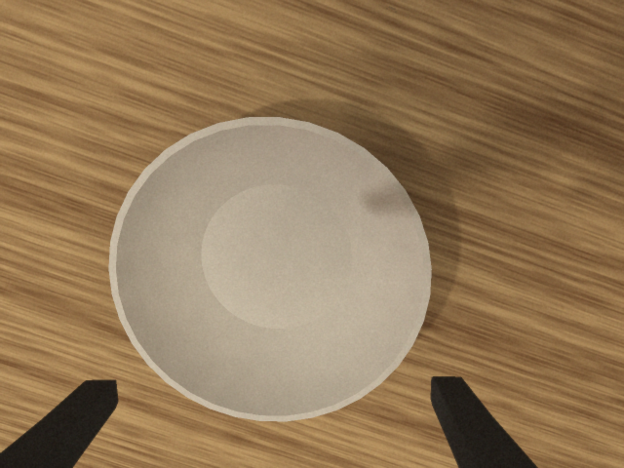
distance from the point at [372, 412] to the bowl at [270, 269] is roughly 9.7 cm
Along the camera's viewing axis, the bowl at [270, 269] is 23.1 cm out.
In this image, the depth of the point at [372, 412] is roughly 25.4 cm.
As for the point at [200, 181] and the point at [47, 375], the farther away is the point at [47, 375].
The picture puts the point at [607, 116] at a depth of 21.2 cm.
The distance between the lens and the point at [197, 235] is 22.6 cm.
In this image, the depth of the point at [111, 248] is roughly 19.8 cm.
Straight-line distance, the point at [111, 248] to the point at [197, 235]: 4.0 cm.
